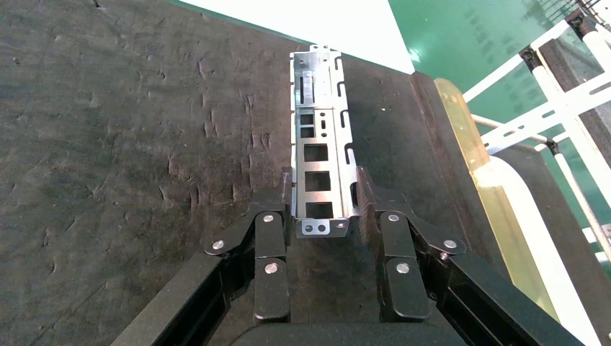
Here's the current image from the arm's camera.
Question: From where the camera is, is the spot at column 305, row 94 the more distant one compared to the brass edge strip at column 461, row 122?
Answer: no

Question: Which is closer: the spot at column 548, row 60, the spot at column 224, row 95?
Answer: The spot at column 224, row 95 is closer.

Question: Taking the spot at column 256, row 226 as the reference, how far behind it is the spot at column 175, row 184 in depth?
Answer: Roughly 4.3 cm farther from the camera.

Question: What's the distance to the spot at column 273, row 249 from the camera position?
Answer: 10.2 cm from the camera.

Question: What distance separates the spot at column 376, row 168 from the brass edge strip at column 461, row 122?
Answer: Approximately 12.6 cm.

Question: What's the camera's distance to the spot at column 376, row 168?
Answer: Close to 22.9 cm.

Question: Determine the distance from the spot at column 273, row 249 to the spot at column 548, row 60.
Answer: Around 98.6 cm.

